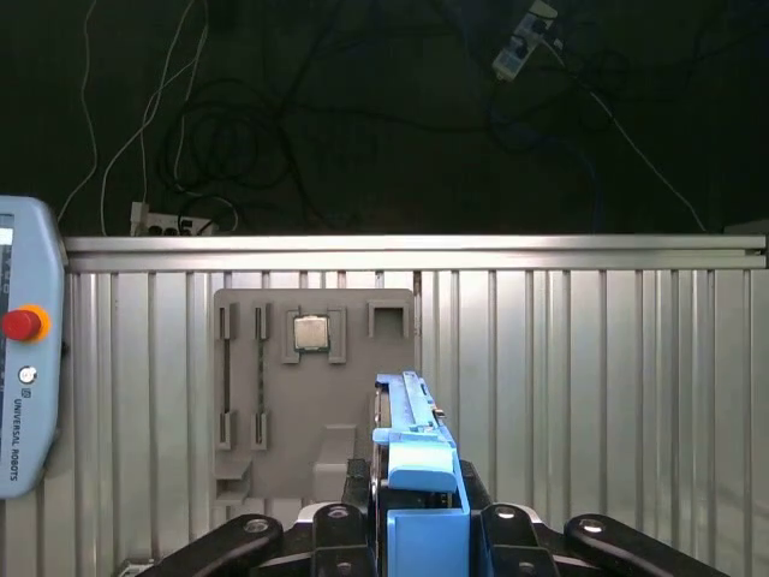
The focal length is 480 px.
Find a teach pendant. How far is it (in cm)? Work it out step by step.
Pixel: (24, 362)
Edges: (33, 198), (33, 487)
Size in pixels = 487 - 198 = 289 px
Actual size ~ 28.4 cm
Depth = focal length * actual size / size in pixels = 480 * 28.4 / 289 = 47.2 cm
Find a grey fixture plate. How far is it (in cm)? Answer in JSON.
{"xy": [314, 391], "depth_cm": 49.1}
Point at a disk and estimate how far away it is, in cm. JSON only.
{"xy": [413, 464], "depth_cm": 12.8}
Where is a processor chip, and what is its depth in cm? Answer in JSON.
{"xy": [311, 333], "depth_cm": 47.9}
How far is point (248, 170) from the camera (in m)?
1.326
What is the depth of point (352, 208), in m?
1.333
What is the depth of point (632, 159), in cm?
135.9
